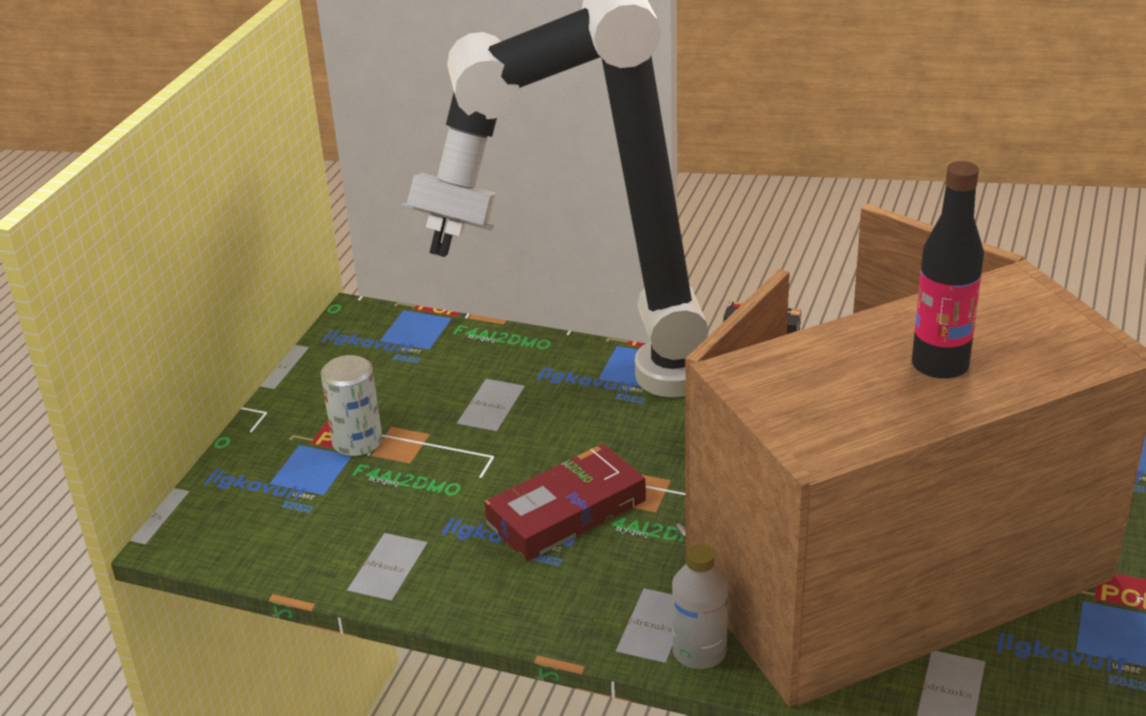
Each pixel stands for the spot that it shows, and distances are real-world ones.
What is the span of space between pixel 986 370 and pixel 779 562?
297mm

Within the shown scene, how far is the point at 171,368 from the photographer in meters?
1.972

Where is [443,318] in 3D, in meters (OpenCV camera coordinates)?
(-0.191, -0.059, 2.319)

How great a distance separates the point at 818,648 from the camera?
164.5cm

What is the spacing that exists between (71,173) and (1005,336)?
3.386ft

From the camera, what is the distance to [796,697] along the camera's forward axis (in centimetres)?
167.9

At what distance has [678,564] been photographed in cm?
187.0

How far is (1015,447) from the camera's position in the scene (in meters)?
1.611

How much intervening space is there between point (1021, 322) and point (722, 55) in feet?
8.212

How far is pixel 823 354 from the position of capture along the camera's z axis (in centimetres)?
167.7

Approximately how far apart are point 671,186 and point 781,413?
0.482 m

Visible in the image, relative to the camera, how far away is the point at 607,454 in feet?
6.511

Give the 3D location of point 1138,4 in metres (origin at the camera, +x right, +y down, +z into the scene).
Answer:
(1.388, -0.869, 3.861)

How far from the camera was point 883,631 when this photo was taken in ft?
5.508

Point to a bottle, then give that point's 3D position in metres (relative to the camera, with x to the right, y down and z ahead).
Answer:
(699, 610), at (0.135, 0.270, 1.681)

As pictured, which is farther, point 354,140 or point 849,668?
point 354,140

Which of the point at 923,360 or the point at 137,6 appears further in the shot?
the point at 137,6

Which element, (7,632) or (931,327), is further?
(7,632)
